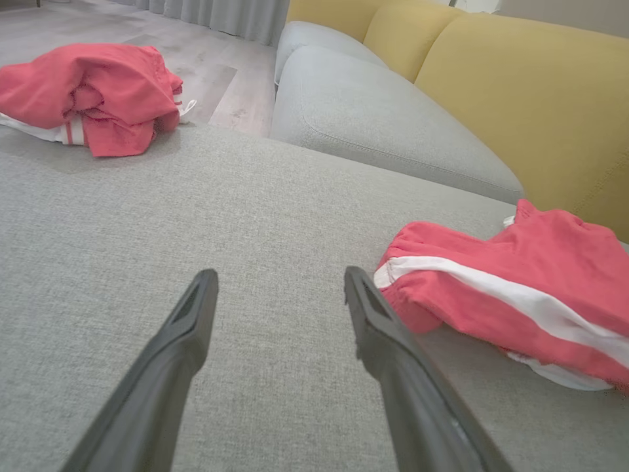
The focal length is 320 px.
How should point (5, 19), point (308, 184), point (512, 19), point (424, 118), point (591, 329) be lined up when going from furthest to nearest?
point (5, 19) > point (512, 19) > point (424, 118) > point (308, 184) > point (591, 329)

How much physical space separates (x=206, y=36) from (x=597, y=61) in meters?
2.93

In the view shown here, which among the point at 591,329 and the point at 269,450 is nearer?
the point at 269,450

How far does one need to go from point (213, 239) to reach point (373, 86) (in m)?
0.92

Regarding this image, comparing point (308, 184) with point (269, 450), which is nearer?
point (269, 450)

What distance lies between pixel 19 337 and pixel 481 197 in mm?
521

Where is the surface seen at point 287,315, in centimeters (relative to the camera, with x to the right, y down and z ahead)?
(-1.7, 5.0, 19.8)

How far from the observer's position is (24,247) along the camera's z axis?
0.17m

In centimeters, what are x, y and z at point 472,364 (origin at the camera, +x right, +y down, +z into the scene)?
(10.3, 8.5, 21.6)

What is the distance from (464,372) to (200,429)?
0.17m

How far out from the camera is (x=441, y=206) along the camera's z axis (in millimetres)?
395

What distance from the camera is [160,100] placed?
0.949 feet

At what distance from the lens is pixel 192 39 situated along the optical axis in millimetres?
2548

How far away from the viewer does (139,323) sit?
0.16 meters

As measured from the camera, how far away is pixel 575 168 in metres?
0.73

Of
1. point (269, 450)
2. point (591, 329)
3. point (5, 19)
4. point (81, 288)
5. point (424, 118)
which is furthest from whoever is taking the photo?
point (5, 19)

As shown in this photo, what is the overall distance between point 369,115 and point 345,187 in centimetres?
43.5

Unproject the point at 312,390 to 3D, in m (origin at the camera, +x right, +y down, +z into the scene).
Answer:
(-0.001, 0.083, 0.169)

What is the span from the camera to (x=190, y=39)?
2520 millimetres

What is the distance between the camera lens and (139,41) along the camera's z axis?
2.02m

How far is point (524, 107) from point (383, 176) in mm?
713

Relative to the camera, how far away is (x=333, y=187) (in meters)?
0.35

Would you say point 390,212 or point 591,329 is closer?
point 591,329
